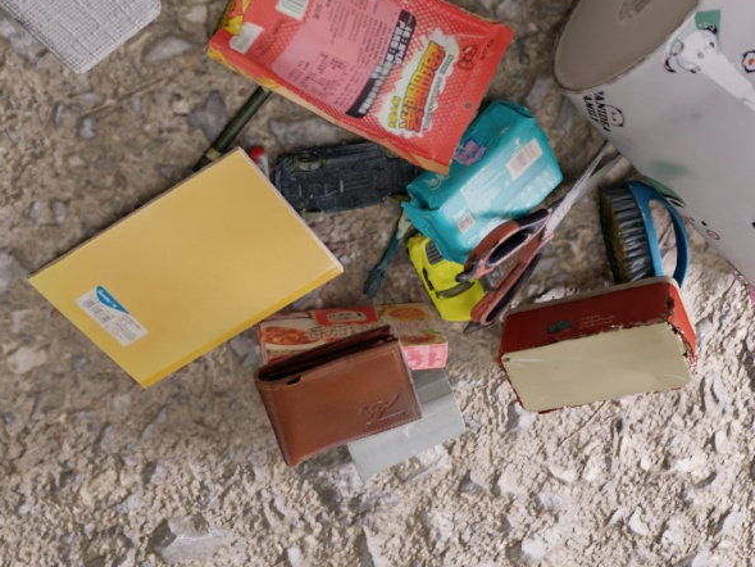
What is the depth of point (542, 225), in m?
0.995
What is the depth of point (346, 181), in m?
0.944
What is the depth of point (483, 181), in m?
0.945
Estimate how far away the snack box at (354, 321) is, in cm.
100.7
